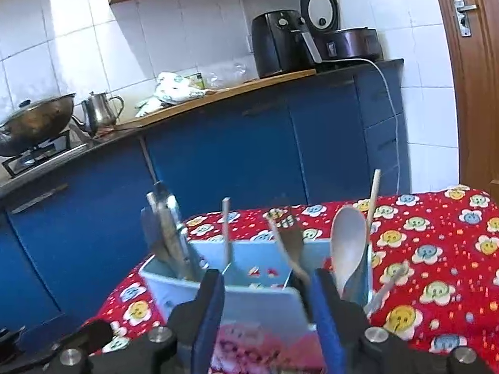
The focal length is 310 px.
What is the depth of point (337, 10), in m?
1.37
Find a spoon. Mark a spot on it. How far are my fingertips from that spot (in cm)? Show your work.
Where the fingertips would meet: at (268, 284), depth ≈ 12.9 cm
Spoon: at (349, 228), depth ≈ 22.4 cm
Ahead = object depth - fingertip depth = 22.4 - 12.9 = 9.5 cm
Right of the fingertips ≈ 6.2 cm
Down from the fingertips ≈ -1.5 cm
Total distance = sqrt(ahead^2 + right^2 + down^2) = sqrt(9.5^2 + 6.2^2 + (-1.5)^2) = 11.4 cm
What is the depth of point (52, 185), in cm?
56.5
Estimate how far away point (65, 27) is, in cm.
85.5
